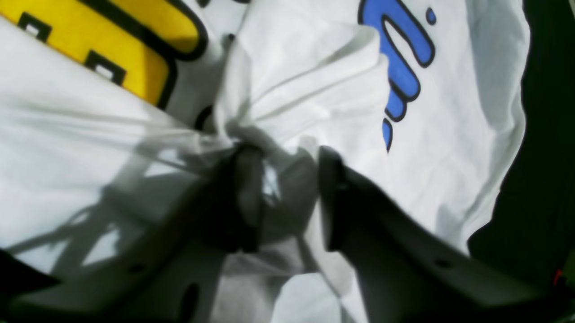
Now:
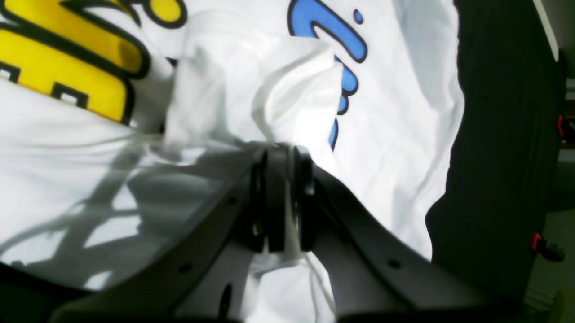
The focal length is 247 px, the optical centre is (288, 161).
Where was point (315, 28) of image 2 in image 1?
[385, 22]
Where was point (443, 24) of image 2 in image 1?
[517, 38]
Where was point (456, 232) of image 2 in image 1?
[489, 264]
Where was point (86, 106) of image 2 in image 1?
[121, 83]
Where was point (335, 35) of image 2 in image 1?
[404, 33]
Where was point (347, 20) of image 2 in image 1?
[418, 19]
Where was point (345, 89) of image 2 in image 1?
[403, 94]
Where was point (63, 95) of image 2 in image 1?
[98, 67]
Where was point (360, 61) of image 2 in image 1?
[425, 65]
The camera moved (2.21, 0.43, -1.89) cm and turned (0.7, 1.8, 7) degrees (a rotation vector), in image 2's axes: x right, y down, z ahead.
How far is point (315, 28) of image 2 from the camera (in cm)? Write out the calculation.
In image 1: (385, 22)
Lens distortion: small
With the camera's turn undone = (385, 22) rotated by (-0.7, -1.8, -7) degrees = (358, 17)
Parallax in x = 358 - 315 = 43 px
Pixels from centre = 358 - 288 = 70 px
Depth = (focal length · move right - pixels from centre · move ahead) / parallax = (247 · 2.21 - 70 · (-1.89)) / 43 = (545.87 - (-132.3)) / 43 = 678.17 / 43 = 15.8 cm
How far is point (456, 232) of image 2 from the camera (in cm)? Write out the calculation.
In image 1: (489, 264)
Lens distortion: small
With the camera's turn undone = (489, 264) rotated by (-0.7, -1.8, -7) degrees = (488, 241)
Parallax in x = 488 - 456 = 32 px
Pixels from centre = 488 - 288 = 200 px
Depth = (focal length · move right - pixels from centre · move ahead) / parallax = (247 · 2.21 - 200 · (-1.89)) / 32 = (545.87 - (-378)) / 32 = 923.87 / 32 = 28.9 cm
